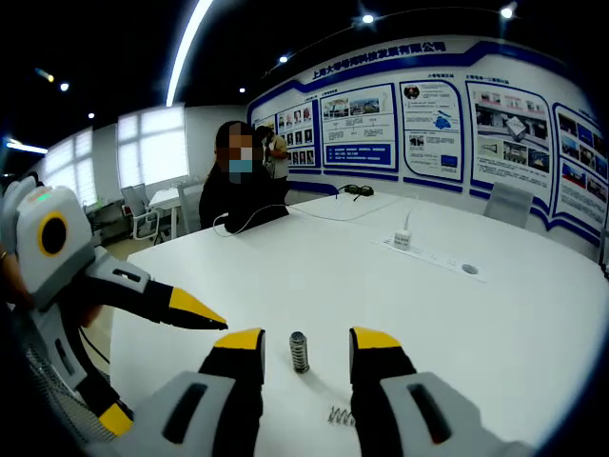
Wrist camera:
Q1. Depth reading at the spot at (x=191, y=154)? A rough figure will do. Say it as you would aloud.
A1. Three thousand six hundred thirty-three millimetres

Q2. Is the spot at (x=346, y=402) less than 60 millimetres away from where the picture was taken? Answer yes or no.
A2. No

Q3. Along the viewing direction, how far away is the spot at (x=479, y=262)? A rough figure will do. Say it as you would aloud.
A3. Three hundred thirty millimetres

Q4. How far from the spot at (x=376, y=227) is the spot at (x=224, y=328)? A rough figure will do. Say it as you would aloud.
A4. Five hundred seventeen millimetres

Q5. From where this photo was taken, how far away is the spot at (x=376, y=227)? A rough figure will do. Say it as you would aloud.
A5. Five hundred sixty-five millimetres

